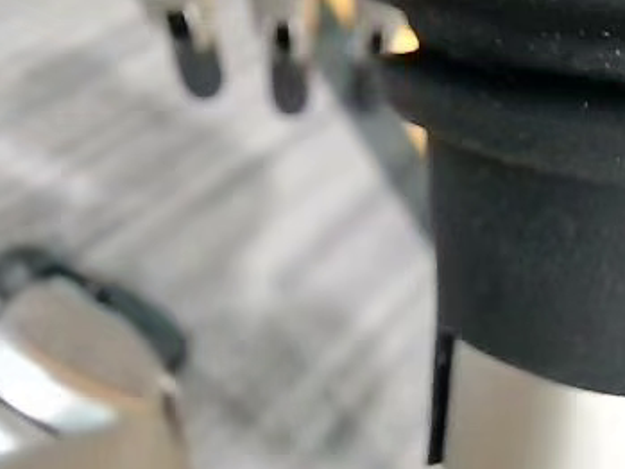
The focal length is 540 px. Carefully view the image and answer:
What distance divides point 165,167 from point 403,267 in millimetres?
311

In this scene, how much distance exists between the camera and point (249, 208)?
58.6 centimetres

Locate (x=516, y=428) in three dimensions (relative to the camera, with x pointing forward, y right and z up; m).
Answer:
(0.074, 0.027, -0.026)

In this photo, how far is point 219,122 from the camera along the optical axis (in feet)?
1.881

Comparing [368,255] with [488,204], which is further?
[368,255]

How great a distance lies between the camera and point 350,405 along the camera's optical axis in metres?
0.630

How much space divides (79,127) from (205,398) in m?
0.296

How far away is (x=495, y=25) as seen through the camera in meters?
0.058

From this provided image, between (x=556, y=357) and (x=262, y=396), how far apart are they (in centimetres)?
54.7

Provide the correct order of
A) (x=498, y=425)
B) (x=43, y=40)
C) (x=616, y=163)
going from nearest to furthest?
(x=616, y=163) < (x=498, y=425) < (x=43, y=40)

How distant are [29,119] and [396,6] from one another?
512mm

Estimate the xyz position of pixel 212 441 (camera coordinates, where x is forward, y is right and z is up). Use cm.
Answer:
(55.9, -10.2, -21.1)

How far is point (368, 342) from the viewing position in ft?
2.114

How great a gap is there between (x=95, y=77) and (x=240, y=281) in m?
0.251

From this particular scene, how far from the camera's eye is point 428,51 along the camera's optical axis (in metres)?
0.067

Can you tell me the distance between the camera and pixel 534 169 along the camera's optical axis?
0.061m

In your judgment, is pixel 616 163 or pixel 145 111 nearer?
pixel 616 163

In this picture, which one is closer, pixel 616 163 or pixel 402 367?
pixel 616 163

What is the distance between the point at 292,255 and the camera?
1.985 ft

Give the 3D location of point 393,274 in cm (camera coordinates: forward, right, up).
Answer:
(66.4, 9.9, -5.0)

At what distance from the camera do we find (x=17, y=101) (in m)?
0.491

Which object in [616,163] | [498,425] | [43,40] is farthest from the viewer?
[43,40]

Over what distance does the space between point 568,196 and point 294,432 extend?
0.583m
